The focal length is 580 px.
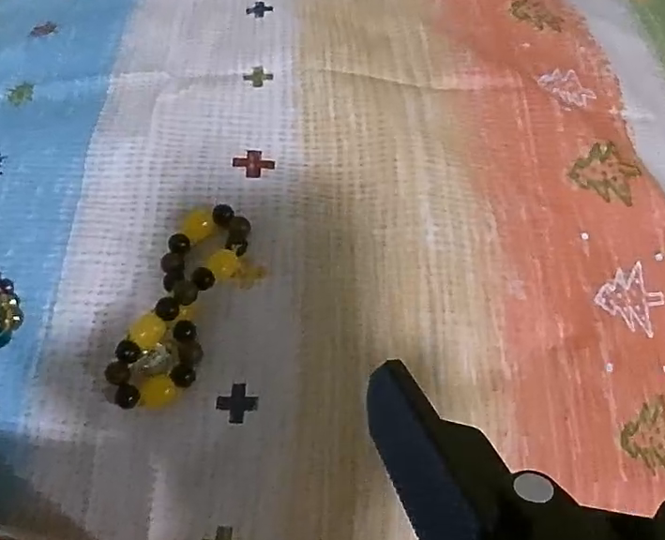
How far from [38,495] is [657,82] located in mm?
432

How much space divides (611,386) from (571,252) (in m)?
0.067

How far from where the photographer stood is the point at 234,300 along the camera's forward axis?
0.239 meters

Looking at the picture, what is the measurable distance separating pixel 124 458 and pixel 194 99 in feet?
0.609

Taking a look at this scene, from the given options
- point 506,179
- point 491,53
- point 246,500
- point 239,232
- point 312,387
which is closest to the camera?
point 246,500

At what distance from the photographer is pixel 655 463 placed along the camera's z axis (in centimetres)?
22.1

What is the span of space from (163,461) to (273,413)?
0.150ft

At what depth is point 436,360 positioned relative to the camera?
0.773 ft

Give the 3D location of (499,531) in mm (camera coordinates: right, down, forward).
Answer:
(27, 38, 77)

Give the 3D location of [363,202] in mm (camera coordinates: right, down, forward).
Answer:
(15, -31, 267)

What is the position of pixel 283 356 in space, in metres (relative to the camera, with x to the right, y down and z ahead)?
(-0.019, 0.035, 0.229)

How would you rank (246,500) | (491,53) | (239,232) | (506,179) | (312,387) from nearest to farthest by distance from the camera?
(246,500) → (312,387) → (239,232) → (506,179) → (491,53)

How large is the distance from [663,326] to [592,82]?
160 mm

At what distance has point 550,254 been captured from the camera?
26.6 cm

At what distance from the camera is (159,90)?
29.2 centimetres

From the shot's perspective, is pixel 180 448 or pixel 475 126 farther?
pixel 475 126

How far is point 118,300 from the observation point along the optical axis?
0.235 meters

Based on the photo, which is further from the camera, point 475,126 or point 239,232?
point 475,126

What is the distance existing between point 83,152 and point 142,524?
185 mm

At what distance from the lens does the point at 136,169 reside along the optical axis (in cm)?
26.6

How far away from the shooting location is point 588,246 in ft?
0.886

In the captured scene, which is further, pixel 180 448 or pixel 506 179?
pixel 506 179

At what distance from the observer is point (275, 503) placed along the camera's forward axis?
0.656 feet
